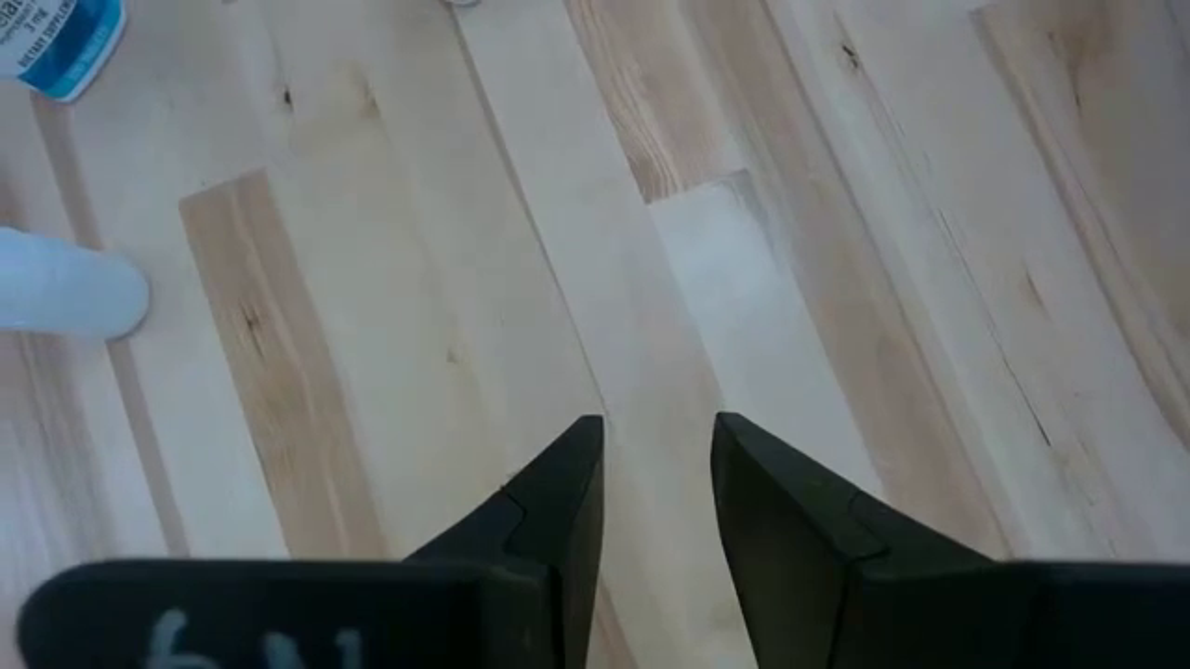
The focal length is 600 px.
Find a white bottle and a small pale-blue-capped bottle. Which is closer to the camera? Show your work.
White bottle: pixel (71, 288), depth: about 20.5 cm
Small pale-blue-capped bottle: pixel (60, 34), depth: about 22.7 cm
Comparison: 20.5 < 22.7
Closer: white bottle
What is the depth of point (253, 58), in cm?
24.8
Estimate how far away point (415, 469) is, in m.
0.23
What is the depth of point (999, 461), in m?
0.23
